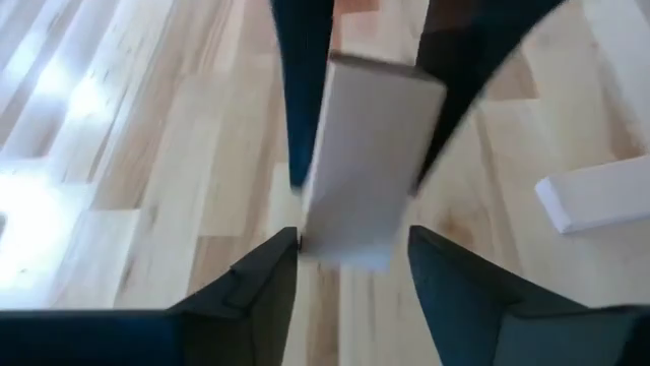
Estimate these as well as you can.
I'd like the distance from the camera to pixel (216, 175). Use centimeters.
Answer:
22.4 centimeters
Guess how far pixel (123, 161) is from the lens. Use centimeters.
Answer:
23.9 centimeters
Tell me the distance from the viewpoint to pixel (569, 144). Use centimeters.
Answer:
20.1 centimeters
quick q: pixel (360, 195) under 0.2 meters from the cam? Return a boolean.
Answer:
true
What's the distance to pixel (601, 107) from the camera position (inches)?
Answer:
8.3 inches
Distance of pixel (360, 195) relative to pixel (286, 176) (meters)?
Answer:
0.125 meters
